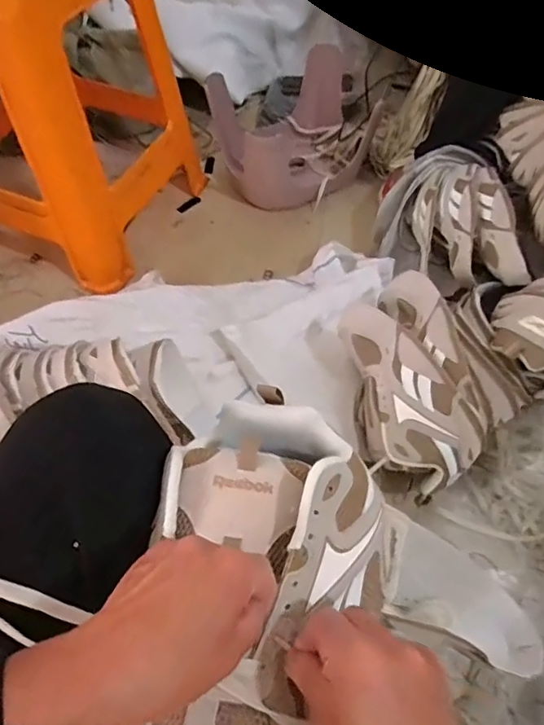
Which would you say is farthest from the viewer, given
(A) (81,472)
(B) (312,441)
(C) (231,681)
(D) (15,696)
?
(B) (312,441)

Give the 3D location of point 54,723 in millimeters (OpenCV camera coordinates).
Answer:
(-77, 129, 190)

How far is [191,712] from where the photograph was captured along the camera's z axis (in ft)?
0.895

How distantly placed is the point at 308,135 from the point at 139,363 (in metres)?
0.778

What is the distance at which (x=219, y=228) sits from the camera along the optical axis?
1.062 meters

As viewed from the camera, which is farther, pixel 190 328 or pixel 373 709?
pixel 190 328

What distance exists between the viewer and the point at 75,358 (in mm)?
599

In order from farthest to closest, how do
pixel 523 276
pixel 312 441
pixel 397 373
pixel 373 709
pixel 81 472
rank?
1. pixel 523 276
2. pixel 397 373
3. pixel 312 441
4. pixel 81 472
5. pixel 373 709

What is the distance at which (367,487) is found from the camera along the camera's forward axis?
352 mm

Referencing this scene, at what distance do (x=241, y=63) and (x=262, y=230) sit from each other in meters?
0.452

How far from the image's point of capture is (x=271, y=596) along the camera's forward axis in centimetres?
28.7

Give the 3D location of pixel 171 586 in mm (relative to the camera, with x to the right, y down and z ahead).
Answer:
(-44, 99, 236)

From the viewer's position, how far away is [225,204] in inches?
42.94

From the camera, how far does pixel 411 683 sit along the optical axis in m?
0.234

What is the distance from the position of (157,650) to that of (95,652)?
0.024 m

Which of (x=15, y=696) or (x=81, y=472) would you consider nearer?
(x=15, y=696)

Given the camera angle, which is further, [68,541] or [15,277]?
[15,277]

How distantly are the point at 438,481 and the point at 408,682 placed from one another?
45.3 centimetres

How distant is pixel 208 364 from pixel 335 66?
733 millimetres

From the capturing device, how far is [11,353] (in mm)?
606

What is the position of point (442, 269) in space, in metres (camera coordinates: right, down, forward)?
(0.283, -0.155, 0.885)

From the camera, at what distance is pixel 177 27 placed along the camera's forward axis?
1146 mm

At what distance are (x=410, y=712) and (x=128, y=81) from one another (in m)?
1.219
